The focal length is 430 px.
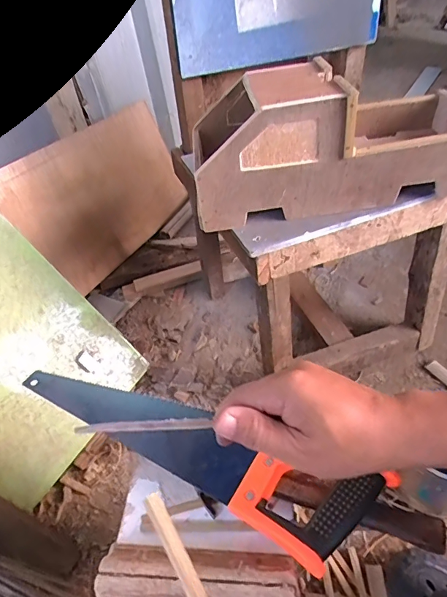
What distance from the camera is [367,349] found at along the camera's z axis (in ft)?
2.72

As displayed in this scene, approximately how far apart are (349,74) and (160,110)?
2.127ft

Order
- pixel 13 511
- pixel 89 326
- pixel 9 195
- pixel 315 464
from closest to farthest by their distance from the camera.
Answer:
pixel 315 464
pixel 13 511
pixel 89 326
pixel 9 195

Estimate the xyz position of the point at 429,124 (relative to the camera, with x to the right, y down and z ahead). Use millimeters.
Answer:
(329, -278, 665)

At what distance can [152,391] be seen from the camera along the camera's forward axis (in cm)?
89.4

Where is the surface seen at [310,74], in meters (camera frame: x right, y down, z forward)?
(0.115, -0.299, 0.559)

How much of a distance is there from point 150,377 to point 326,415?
685mm

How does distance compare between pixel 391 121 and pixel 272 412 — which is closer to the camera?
pixel 272 412

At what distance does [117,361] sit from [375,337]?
51.3 cm

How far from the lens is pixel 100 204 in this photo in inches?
43.06

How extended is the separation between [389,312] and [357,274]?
0.425 feet

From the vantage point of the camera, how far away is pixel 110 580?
388 mm

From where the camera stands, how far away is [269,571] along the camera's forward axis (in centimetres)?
38.3

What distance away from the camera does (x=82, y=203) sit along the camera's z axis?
1.06 m

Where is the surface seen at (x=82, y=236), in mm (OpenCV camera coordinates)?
(-350, -153, 1059)

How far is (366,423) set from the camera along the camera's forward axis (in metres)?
0.27

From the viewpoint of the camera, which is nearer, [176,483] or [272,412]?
[272,412]

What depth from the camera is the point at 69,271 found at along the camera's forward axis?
3.365 ft

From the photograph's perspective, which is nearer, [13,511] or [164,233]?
[13,511]

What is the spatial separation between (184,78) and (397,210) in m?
0.41

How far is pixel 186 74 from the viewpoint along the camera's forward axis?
0.69 metres

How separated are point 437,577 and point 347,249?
46.9 centimetres

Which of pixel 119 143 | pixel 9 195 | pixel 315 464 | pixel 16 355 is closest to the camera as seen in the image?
pixel 315 464
